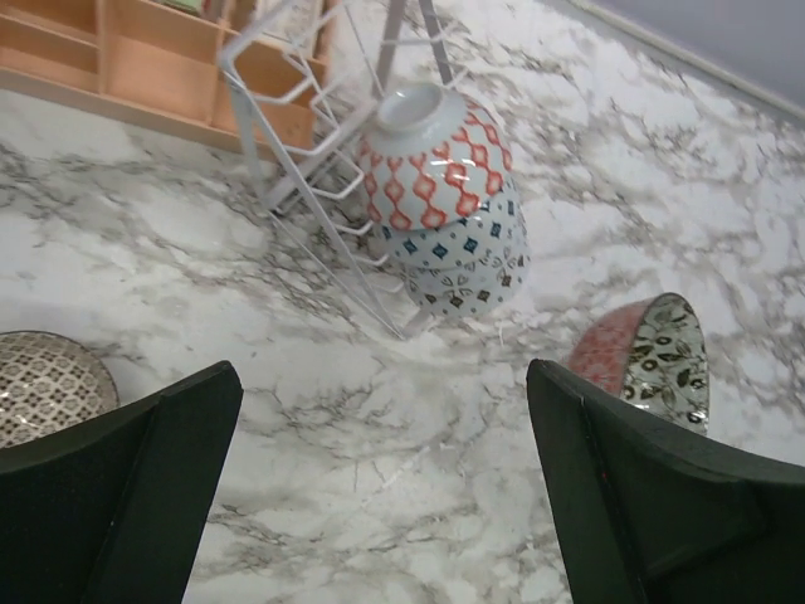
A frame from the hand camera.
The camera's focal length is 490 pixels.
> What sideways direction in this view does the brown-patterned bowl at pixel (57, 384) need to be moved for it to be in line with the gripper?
right
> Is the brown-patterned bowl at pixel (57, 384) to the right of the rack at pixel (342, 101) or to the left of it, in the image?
left
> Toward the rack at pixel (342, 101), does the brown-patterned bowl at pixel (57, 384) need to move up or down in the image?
up
